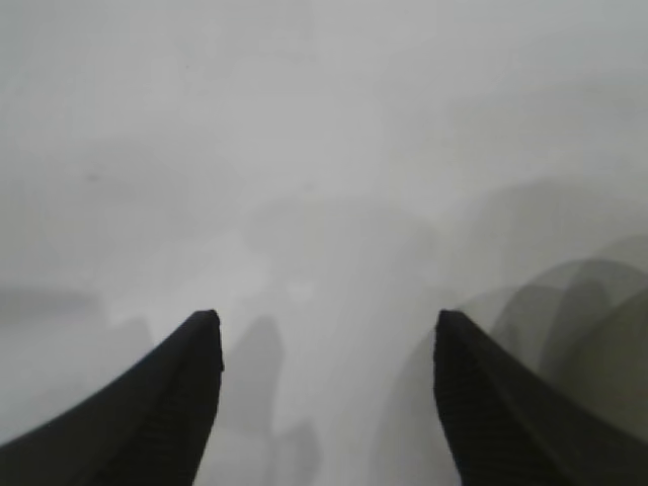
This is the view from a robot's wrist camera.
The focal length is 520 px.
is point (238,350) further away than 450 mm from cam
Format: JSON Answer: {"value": false}
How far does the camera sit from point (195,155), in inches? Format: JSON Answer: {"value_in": 9.9}
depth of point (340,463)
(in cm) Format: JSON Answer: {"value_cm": 23.7}
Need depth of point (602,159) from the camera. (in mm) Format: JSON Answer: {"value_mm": 364}
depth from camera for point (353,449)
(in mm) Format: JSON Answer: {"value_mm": 241}
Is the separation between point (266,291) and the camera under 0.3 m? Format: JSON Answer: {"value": true}
